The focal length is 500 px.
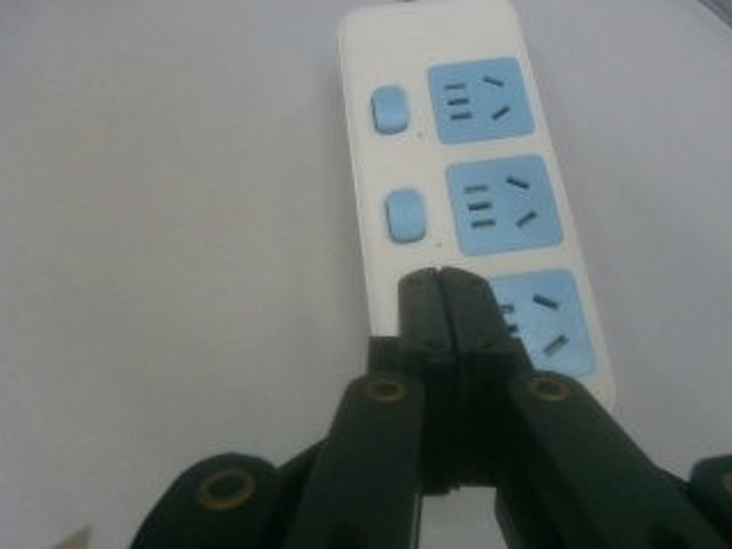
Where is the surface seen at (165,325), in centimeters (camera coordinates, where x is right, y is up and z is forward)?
(-7.4, -1.9, 18.9)

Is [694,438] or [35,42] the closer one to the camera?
[694,438]

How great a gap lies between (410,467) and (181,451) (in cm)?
14.2

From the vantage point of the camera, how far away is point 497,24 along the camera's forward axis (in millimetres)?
187

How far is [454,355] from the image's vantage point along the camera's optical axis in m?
0.08

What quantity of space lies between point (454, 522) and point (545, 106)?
6.56 inches

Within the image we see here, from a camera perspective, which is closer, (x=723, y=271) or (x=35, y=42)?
(x=723, y=271)

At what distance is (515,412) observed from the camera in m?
0.07

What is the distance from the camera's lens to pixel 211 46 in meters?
0.23

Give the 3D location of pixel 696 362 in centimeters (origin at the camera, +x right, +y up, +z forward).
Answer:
(11.9, -3.2, 17.1)

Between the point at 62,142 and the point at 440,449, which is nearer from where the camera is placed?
the point at 440,449

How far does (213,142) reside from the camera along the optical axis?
0.21 m

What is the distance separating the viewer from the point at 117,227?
0.20 meters

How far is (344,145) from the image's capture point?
8.17 inches

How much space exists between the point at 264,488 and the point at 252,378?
0.13 m

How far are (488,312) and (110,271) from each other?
0.16 metres

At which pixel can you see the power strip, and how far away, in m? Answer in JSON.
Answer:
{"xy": [415, 69], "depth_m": 0.183}

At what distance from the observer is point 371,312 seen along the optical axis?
0.16m
